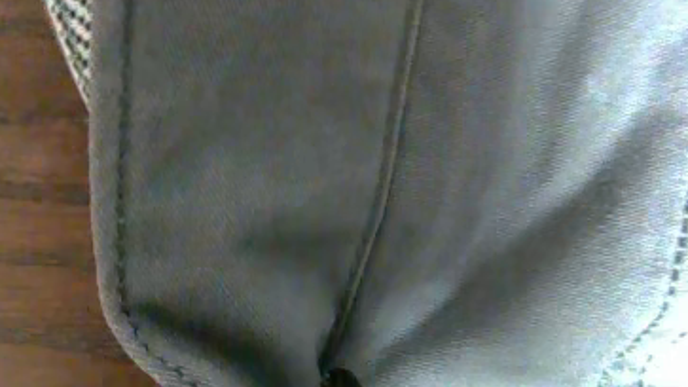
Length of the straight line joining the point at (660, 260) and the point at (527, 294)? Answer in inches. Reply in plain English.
About 0.9 inches apart.
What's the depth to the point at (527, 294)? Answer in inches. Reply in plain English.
4.1 inches from the camera.
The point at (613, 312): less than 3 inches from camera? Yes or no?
no
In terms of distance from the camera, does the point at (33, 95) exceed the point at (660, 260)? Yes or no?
no
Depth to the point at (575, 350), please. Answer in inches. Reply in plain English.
Estimated at 4.2 inches.
